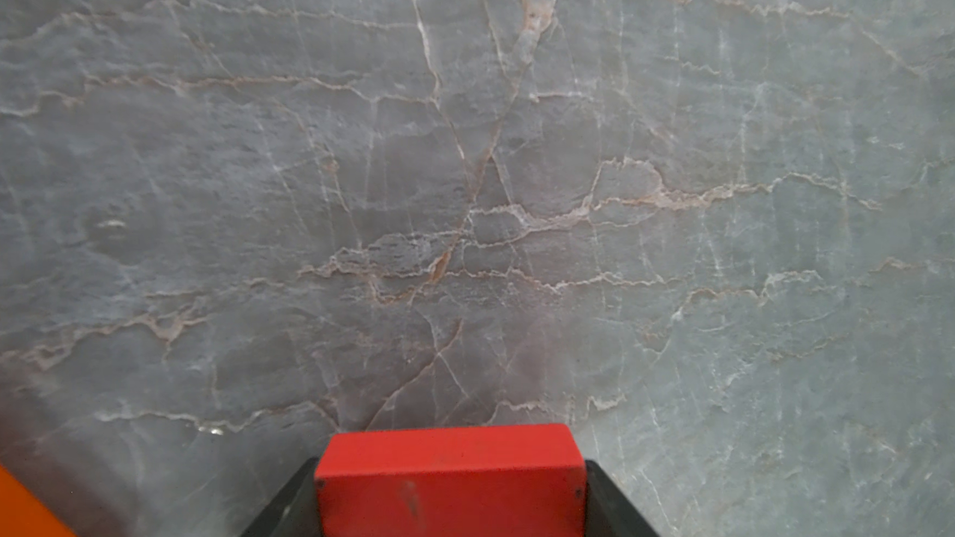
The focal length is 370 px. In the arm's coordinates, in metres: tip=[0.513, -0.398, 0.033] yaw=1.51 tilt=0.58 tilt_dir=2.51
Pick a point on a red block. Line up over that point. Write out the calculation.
Red block: at (439, 503)
Spot straight below the gripper: (448, 481)
Error right in the picture ≈ -0.007 m
Error up in the picture ≈ 0.004 m
Picture right, in the arm's axes = (cos(yaw), sin(yaw)) = (cos(1.51), sin(1.51)) = (0.061, 0.998)
Picture up, in the arm's axes = (-sin(yaw), cos(yaw)) = (-0.998, 0.061)
Move = error right × picture right + error up × picture up = -0.007 × (0.061, 0.998) + 0.004 × (-0.998, 0.061) = (-0.004, -0.007) m
New position = tip + move = (0.513, -0.398) + (-0.004, -0.007) = (0.509, -0.405) m
Length of the move = √((-0.004)² + (-0.007)²) = 0.008 m
Lined up already (within 0.02 m)? 0.008 < 0.02, so yes
